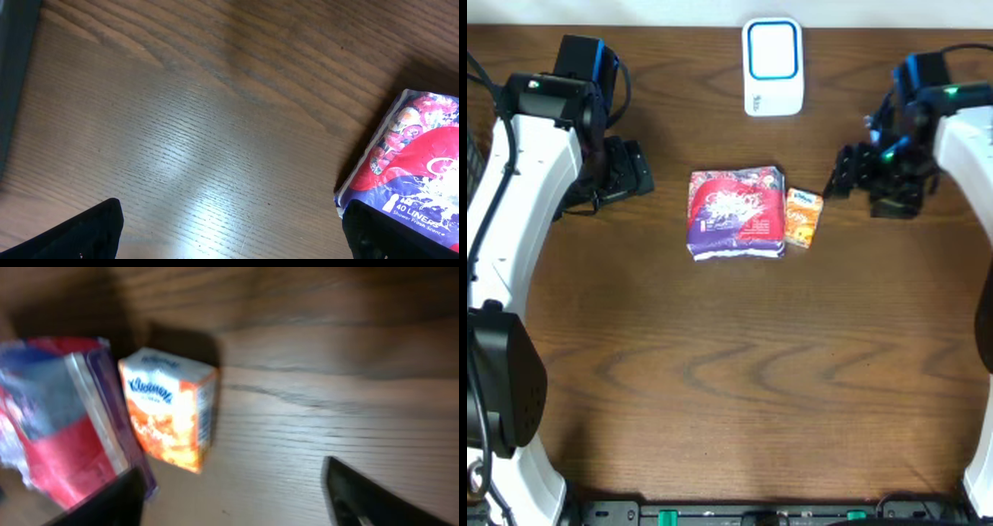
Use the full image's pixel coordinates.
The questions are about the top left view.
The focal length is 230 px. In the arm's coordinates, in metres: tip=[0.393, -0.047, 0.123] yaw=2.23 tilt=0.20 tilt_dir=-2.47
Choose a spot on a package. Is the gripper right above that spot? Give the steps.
Package: at (412, 155)
Where the gripper would land: (230, 129)
Offset right in the image ≈ 0.136 m
Offset up in the image ≈ -0.004 m
Image right, in the arm's axes = (cos(yaw), sin(yaw)) = (cos(2.23), sin(2.23)) = (-0.612, 0.790)
Image up, in the arm's axes = (-sin(yaw), cos(yaw)) = (-0.790, -0.612)
Move = offset right × image right + offset up × image up = 0.136 × (-0.612, 0.790) + (-0.004) × (-0.790, -0.612) = (-0.080, 0.110) m
Goal = tip + move = (0.393, -0.047) + (-0.080, 0.110) = (0.313, 0.063) m
Distance to move = √((-0.080)² + 0.110²) = 0.136 m
Lined up (within 0.02 m)? 0.136 ≥ 0.02, so no
